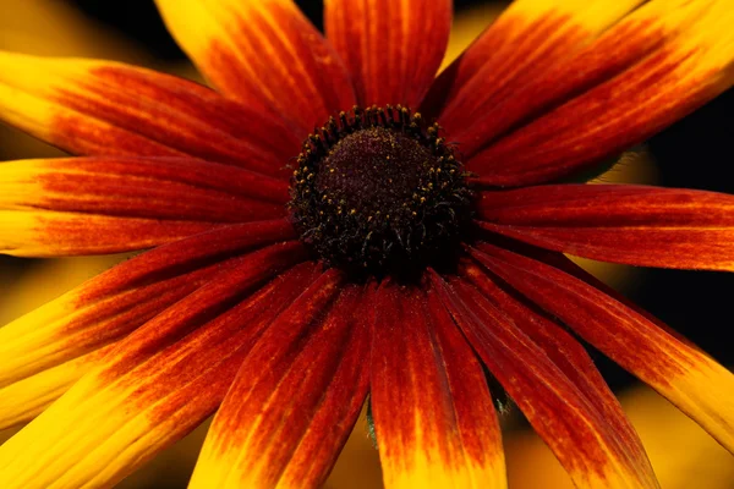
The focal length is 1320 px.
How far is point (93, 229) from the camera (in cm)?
13.4
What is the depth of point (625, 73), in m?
0.14
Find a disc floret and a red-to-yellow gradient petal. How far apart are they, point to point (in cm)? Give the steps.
Disc floret: at (378, 191), depth ≈ 13.4 cm
Red-to-yellow gradient petal: at (559, 353), depth ≈ 12.8 cm
Offset in the image plane ≈ 2.4 cm
Depth offset = 13.4 - 12.8 = 0.6 cm
Straight-line distance = √(offset in the image plane² + depth offset²) = √(2.4² + 0.6²) = 2.5 cm
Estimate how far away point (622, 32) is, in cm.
13.8
